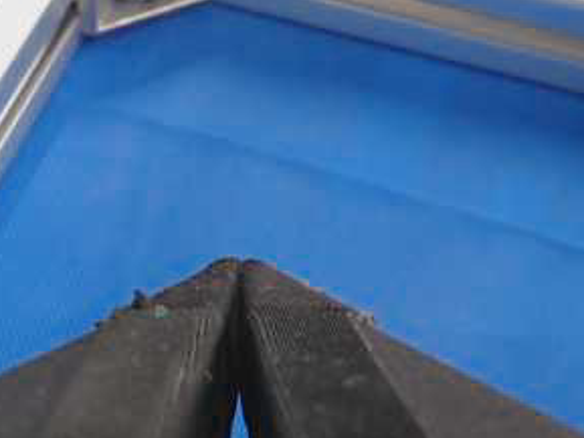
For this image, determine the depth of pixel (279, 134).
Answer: 310 millimetres.
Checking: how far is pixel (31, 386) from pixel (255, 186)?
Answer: 203 millimetres.
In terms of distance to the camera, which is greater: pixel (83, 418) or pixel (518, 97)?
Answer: Pixel (518, 97).
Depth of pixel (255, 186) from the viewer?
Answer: 298 millimetres.
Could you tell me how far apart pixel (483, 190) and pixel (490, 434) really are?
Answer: 224 millimetres.
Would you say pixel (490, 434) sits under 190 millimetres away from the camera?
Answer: Yes.
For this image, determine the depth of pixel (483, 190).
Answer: 306 millimetres.
